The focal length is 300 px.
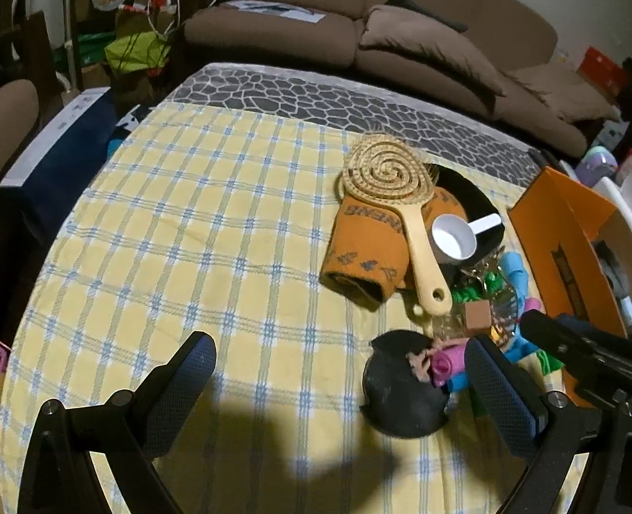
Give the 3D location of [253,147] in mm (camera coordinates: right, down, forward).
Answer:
(-72, -122, 316)

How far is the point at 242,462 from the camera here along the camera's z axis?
0.485ft

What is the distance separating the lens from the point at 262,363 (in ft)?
0.620

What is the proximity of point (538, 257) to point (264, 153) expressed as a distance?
346mm

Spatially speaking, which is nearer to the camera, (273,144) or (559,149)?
(273,144)

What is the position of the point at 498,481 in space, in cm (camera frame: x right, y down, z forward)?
(14.0, 18.2, 15.4)

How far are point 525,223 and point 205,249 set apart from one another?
0.372 m

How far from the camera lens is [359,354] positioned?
20.3 centimetres

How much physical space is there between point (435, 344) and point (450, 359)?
0.068 feet

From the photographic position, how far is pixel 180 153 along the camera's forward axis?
290mm

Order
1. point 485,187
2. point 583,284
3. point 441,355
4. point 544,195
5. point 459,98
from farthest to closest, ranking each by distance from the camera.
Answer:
point 459,98
point 485,187
point 544,195
point 583,284
point 441,355

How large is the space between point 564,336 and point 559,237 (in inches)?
8.31

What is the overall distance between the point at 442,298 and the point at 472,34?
63.38 inches

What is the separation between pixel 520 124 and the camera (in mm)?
920

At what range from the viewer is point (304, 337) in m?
0.204

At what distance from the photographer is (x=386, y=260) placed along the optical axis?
0.701ft

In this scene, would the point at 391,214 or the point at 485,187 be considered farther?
the point at 485,187

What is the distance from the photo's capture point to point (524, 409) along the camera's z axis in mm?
58

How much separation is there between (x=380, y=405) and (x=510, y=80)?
169.7 centimetres

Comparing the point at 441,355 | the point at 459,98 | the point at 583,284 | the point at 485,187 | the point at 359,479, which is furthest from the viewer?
the point at 459,98

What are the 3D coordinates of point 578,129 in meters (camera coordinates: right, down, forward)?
(1.287, -0.631, 0.944)

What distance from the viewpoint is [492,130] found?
535 millimetres

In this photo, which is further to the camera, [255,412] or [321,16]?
[321,16]
